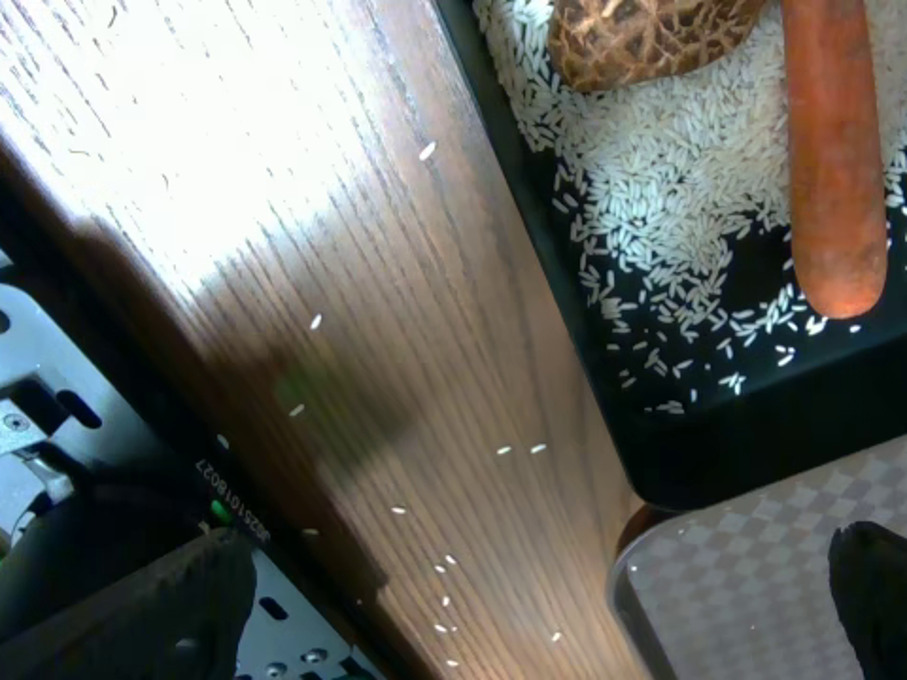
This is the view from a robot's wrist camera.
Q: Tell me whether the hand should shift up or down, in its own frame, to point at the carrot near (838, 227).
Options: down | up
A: up
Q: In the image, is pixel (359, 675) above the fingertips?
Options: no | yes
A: no
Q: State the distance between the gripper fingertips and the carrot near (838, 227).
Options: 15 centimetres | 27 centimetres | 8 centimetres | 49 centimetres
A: 15 centimetres
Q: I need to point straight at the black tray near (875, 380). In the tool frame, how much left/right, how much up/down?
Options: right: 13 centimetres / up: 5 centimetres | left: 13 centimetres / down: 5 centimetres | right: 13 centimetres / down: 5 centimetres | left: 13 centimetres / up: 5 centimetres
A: right: 13 centimetres / down: 5 centimetres
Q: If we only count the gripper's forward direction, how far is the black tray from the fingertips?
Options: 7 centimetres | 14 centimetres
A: 14 centimetres
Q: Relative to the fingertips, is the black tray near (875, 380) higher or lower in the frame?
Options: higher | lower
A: higher
